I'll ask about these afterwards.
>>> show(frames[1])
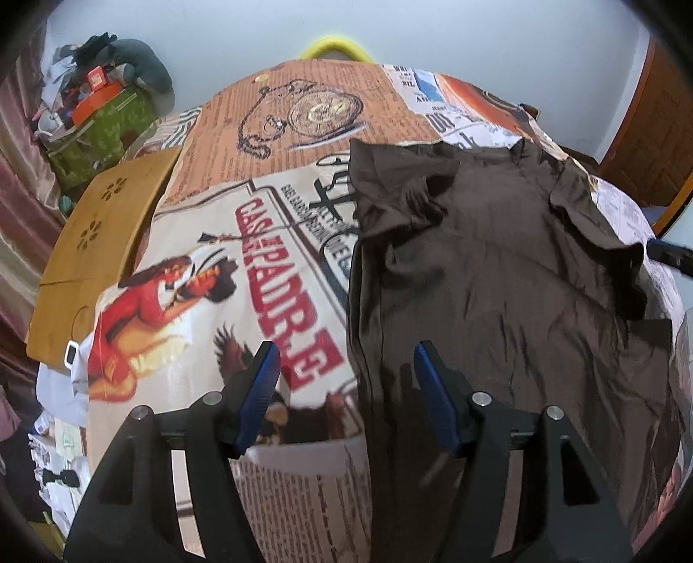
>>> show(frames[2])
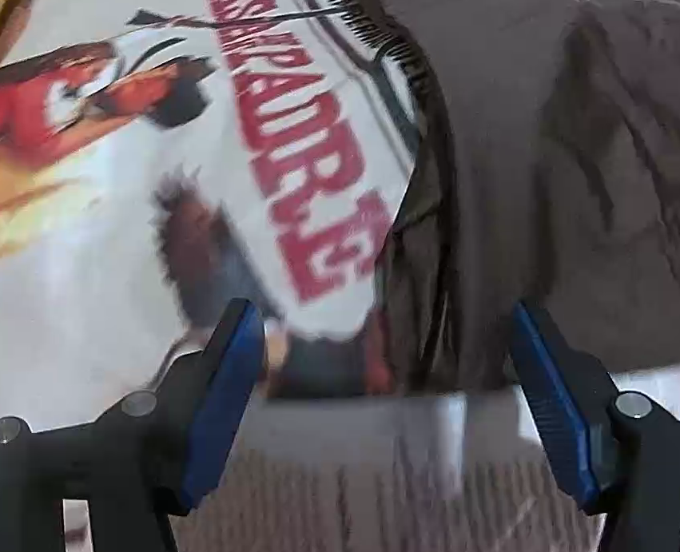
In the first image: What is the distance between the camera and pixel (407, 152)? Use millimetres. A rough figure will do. approximately 269 millimetres
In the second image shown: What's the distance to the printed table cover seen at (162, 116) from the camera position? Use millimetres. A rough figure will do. approximately 185 millimetres
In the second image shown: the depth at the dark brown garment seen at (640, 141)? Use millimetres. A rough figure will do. approximately 143 millimetres
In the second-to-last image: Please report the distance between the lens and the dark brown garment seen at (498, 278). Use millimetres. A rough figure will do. approximately 151 millimetres
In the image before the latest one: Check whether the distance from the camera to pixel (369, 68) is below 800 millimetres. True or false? true
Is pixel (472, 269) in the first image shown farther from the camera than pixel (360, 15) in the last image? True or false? false
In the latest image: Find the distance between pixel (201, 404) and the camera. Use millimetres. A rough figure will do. approximately 83 millimetres
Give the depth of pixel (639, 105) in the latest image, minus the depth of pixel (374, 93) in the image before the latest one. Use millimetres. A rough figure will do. -282 millimetres
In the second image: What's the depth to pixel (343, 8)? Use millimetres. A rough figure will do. approximately 236 millimetres
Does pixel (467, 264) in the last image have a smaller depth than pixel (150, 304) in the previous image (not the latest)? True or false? true
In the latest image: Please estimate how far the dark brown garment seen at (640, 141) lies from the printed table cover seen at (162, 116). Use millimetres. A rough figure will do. approximately 184 millimetres
